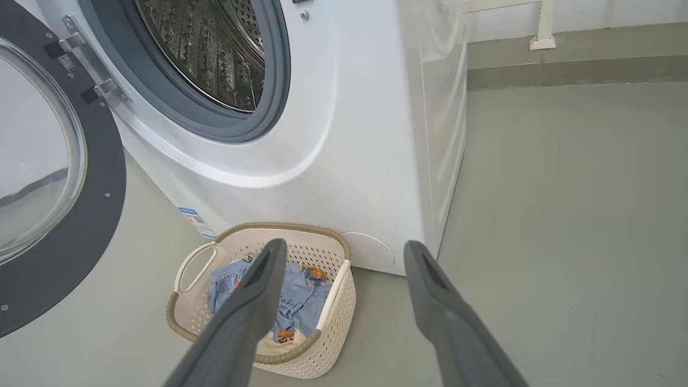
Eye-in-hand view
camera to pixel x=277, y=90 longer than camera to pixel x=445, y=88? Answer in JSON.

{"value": false}

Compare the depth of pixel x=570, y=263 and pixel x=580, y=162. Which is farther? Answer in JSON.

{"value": "pixel x=580, y=162"}

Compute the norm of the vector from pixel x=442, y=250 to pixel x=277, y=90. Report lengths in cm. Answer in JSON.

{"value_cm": 39.7}

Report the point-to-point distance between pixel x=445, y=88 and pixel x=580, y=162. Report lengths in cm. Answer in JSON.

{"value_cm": 40.8}

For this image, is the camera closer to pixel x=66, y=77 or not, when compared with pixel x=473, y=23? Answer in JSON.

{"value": true}

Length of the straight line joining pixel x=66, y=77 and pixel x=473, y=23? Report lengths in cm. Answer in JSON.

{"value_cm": 106.8}

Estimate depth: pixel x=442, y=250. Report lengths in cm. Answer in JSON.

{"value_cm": 55.2}

